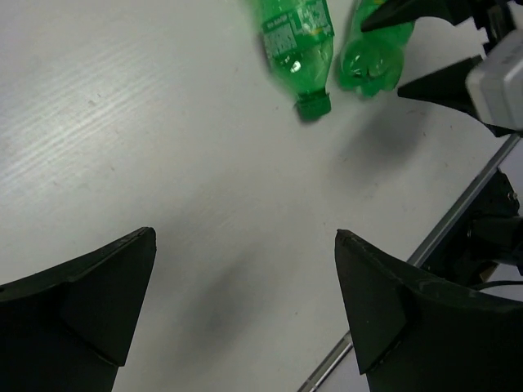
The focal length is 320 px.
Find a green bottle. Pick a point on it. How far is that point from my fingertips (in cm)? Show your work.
Where the fingertips would meet: pixel (243, 235), depth ~ 14.9 cm
Green bottle: pixel (371, 57), depth ~ 29.9 cm
Forward = object depth - fingertip depth = 29.9 - 14.9 = 15.0 cm
Right of the fingertips ~ 11.4 cm
Down from the fingertips ~ -15.0 cm
Distance = sqrt(forward**2 + right**2 + down**2) = sqrt(15.0**2 + 11.4**2 + (-15.0)**2) = 24.1 cm
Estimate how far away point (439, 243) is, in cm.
41.0
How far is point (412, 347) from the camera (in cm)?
7.5
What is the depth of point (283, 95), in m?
0.317
